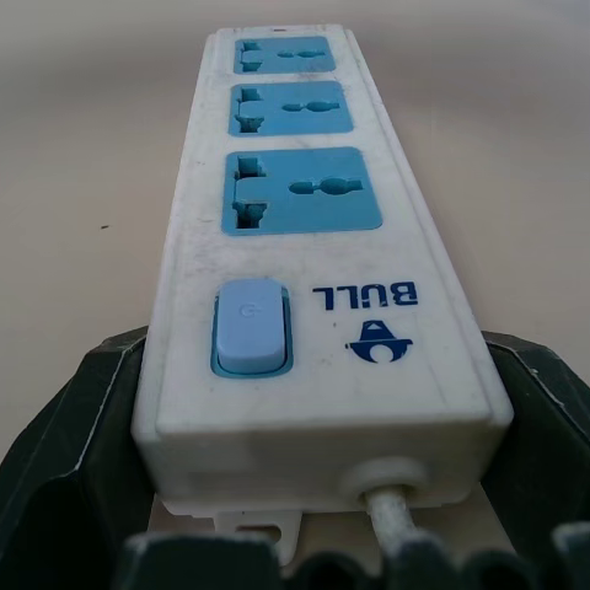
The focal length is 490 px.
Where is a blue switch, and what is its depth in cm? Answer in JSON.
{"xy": [251, 347], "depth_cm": 7.2}
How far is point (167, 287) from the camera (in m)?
0.086
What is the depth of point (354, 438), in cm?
6.8
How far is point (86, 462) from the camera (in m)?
0.058
